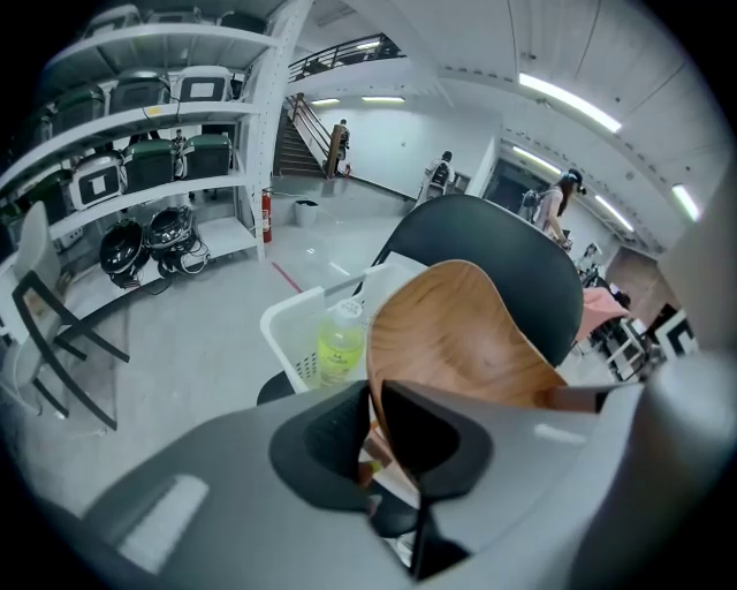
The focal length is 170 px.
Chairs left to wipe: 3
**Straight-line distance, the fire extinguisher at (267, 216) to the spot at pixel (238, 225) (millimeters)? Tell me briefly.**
I get 253 mm.

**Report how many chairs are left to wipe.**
There are 3 chairs left to wipe.

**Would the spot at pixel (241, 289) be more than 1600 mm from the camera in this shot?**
No

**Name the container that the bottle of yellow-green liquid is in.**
a white plastic basket

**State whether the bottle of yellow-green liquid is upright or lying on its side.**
The bottle is upright.

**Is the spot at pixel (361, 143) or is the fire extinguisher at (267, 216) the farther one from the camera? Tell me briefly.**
The spot at pixel (361, 143) is the more distant one.

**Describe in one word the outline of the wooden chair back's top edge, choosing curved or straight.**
Curved

